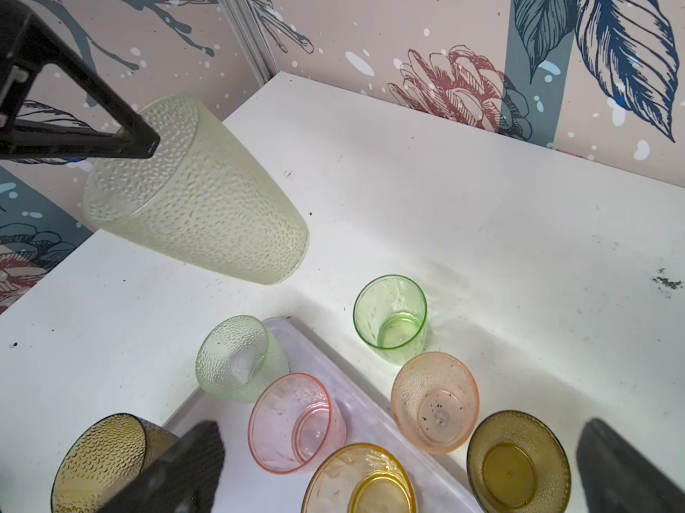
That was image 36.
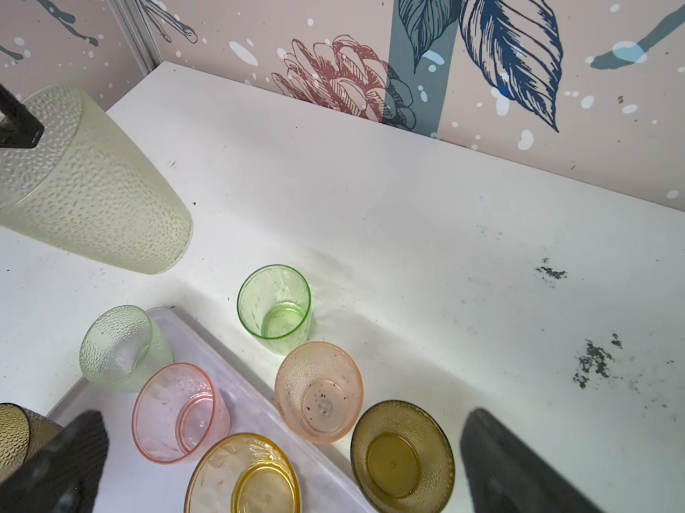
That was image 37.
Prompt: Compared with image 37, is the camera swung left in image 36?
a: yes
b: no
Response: a

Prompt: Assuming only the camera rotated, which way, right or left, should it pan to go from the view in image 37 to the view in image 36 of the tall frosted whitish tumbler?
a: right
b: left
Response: b

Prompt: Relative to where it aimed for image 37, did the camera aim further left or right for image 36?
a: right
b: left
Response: b

